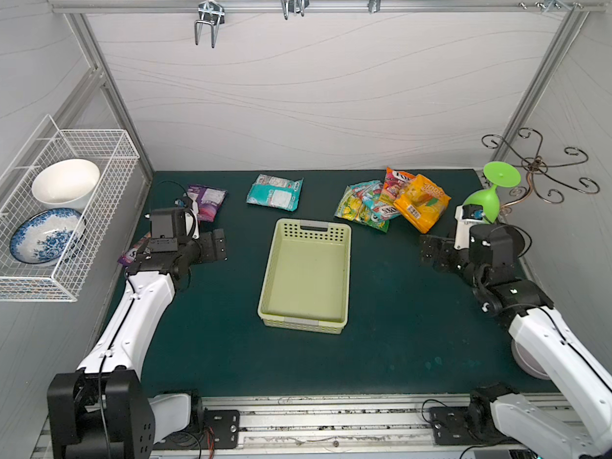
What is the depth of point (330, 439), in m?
0.74
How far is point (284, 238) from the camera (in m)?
1.05
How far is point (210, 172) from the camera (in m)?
1.23
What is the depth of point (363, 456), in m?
0.73
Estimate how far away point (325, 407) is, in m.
0.79
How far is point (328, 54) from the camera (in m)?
0.95
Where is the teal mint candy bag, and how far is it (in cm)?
(283, 194), 116.2 cm
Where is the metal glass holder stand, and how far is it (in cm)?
(537, 168), 81.7 cm
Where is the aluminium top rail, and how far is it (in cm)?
(532, 1), 82.2 cm
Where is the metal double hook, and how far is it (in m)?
(210, 12), 0.805 m
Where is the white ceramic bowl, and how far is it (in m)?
(74, 178), 0.734 m
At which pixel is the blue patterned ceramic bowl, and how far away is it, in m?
(47, 237), 0.667 m
